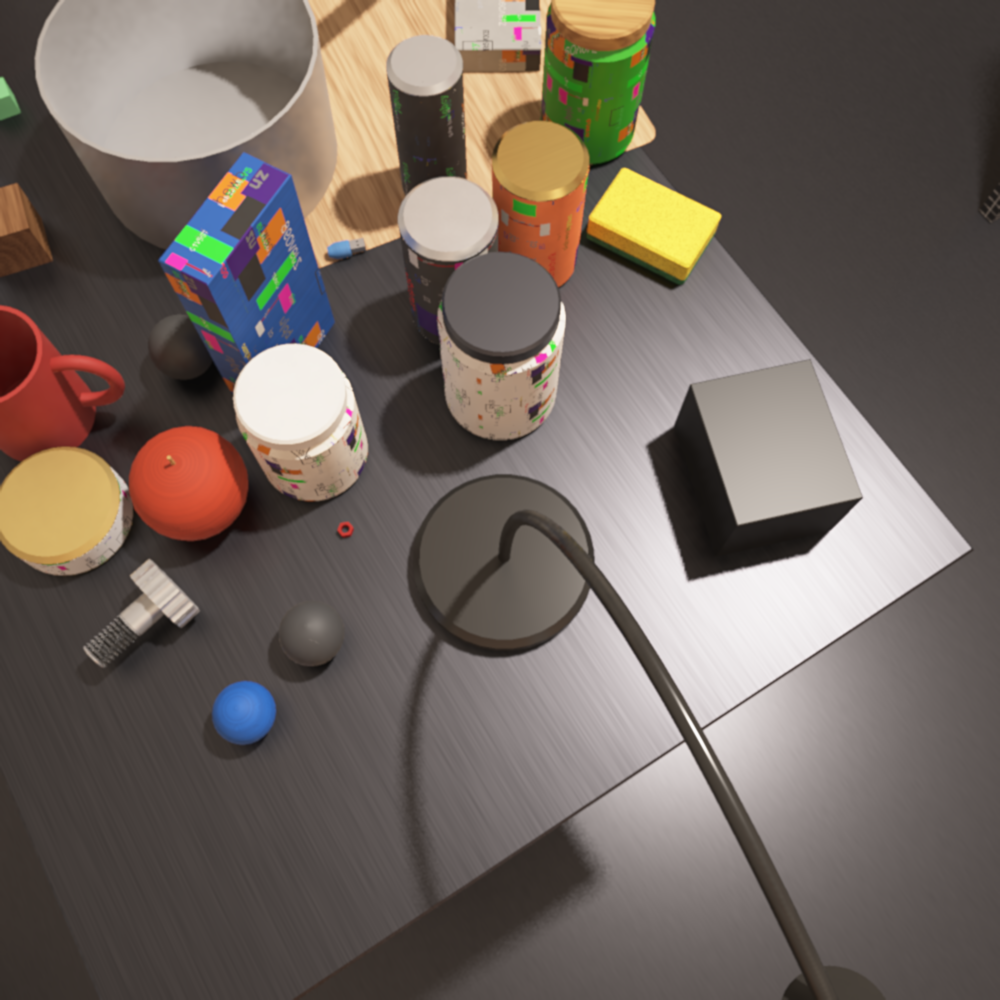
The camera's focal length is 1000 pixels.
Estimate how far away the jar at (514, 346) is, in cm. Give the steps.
True size ≈ 7.7 cm
Edges: (440, 346), (561, 346)
Size in the image = 561 − 440 = 121 px
Distance from the camera = focal length × true size ÷ size in the image = 1000 × 7.7 ÷ 121 = 63.6 cm
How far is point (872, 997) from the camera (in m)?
0.373
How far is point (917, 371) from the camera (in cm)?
173.0
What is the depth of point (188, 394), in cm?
74.4
